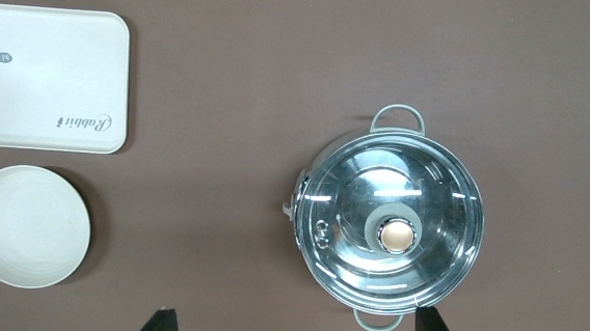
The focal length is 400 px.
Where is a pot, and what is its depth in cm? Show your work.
Position in the image: (384, 211)
Edges: (315, 277), (459, 163)
Size in pixels = sqrt((459 - 315)^2 + (277 - 163)^2) = 184 px
Real size ≈ 23.8 cm
Distance = focal length * real size / size in pixels = 400 * 23.8 / 184 = 51.7 cm
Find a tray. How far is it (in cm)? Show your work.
Position in the image: (58, 62)
Edges: (55, 149), (59, 8)
Size in pixels = sqrt((59 - 55)^2 + (149 - 8)^2) = 141 px
Real size ≈ 22.1 cm
Distance = focal length * real size / size in pixels = 400 * 22.1 / 141 = 62.7 cm
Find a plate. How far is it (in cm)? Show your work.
Position in the image: (37, 214)
Edges: (39, 167), (39, 286)
Size in pixels = 286 - 167 = 119 px
Real size ≈ 19.5 cm
Distance = focal length * real size / size in pixels = 400 * 19.5 / 119 = 65.5 cm
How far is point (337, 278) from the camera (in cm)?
54.4
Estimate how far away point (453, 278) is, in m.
0.537
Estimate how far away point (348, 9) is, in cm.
62.0
